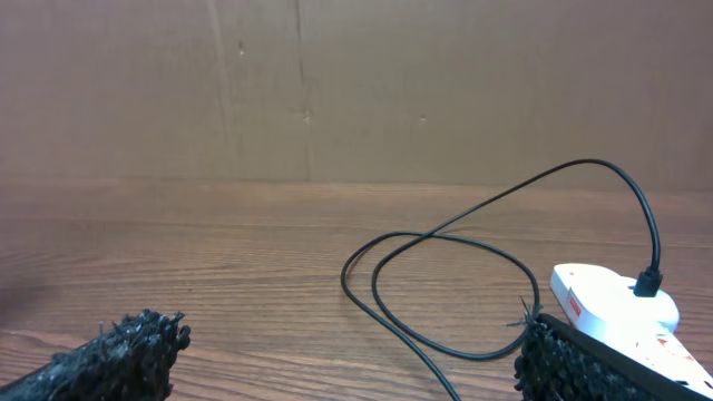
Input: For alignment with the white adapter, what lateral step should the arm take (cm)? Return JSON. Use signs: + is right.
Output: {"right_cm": 20.5}
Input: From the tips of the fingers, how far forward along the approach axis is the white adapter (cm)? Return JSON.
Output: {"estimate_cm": 13.4}
